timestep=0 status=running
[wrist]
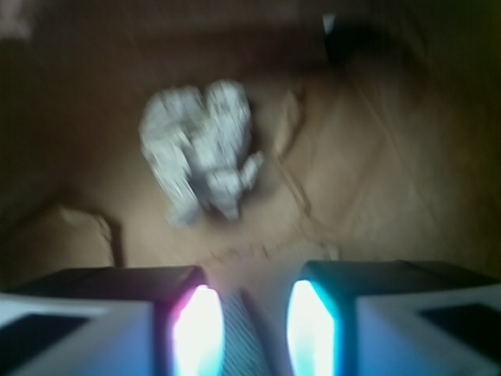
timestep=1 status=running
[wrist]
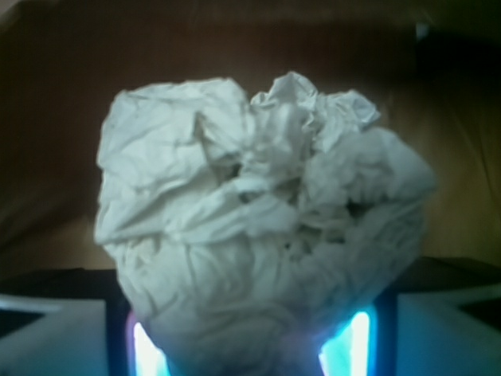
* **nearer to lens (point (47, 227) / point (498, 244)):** point (498, 244)
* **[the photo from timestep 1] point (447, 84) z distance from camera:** 10.9 centimeters
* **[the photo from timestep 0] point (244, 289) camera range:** 12.9 centimeters
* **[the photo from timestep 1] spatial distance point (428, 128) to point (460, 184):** 2.7 centimeters
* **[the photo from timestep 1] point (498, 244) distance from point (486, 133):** 4.7 centimeters
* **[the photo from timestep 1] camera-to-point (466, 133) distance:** 10.7 centimeters
